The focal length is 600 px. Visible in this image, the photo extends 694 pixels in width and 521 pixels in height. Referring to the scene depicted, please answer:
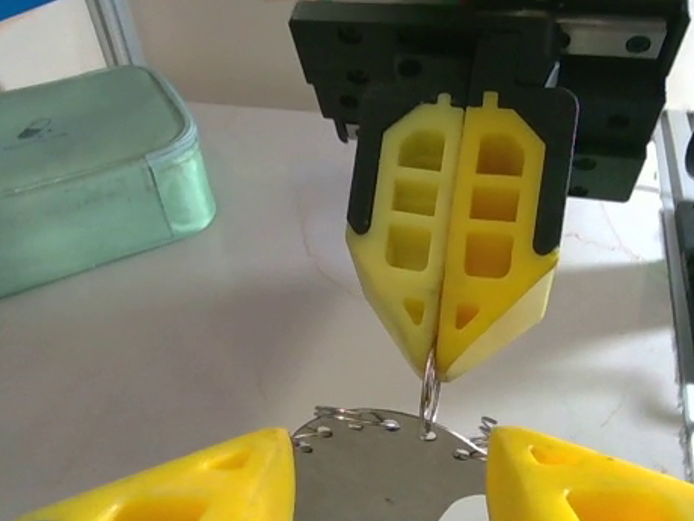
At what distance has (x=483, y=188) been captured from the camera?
0.134 metres

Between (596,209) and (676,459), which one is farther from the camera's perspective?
(596,209)

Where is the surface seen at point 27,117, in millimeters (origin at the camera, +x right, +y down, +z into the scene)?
(-299, -135, 565)

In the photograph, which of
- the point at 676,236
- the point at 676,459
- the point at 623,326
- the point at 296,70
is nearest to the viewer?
the point at 676,459

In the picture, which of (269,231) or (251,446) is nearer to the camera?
(251,446)

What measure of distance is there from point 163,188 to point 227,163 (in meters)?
0.151

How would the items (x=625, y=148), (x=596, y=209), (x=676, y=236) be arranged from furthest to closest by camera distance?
(x=596, y=209)
(x=676, y=236)
(x=625, y=148)

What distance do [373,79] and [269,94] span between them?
717 mm

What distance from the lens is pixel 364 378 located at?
395mm

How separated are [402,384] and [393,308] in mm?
263

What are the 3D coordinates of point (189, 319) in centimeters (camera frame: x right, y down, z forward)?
(-11.8, 4.4, 45.7)

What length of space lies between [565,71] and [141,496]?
0.468 ft

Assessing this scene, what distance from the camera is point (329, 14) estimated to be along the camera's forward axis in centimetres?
15.1

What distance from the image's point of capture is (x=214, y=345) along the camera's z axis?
433 mm

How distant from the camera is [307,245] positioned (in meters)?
0.516

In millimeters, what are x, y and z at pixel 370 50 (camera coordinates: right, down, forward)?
(6, -55, 154)

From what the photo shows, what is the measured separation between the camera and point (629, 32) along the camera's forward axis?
0.464 ft

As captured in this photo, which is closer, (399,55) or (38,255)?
(399,55)

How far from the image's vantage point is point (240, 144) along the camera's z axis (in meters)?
0.679

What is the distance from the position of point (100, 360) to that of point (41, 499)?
10.5 centimetres

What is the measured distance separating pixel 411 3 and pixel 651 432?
0.988 ft

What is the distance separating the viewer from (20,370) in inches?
16.97

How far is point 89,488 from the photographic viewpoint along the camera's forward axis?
13.82 inches
